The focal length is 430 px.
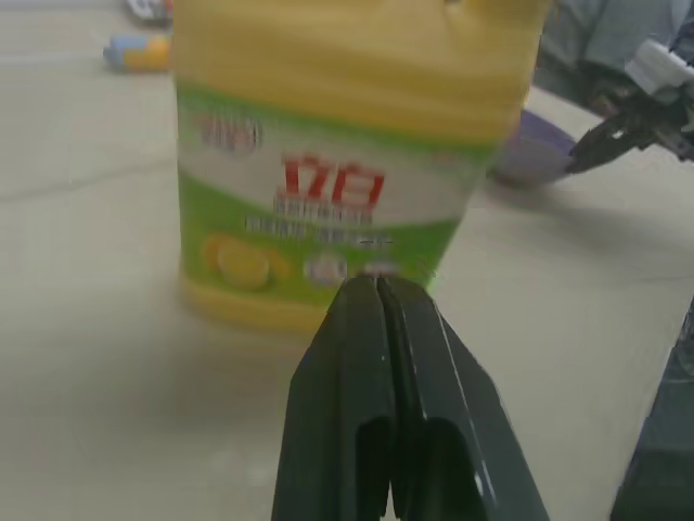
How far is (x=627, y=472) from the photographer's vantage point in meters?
0.237

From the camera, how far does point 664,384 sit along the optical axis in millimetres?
293

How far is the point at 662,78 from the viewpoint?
0.319 metres

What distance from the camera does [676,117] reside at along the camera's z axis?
330mm

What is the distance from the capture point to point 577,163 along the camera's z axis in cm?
39.1

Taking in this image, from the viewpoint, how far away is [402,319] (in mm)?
70

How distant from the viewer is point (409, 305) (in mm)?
73

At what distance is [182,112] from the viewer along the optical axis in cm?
15.7

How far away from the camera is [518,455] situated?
5.7cm
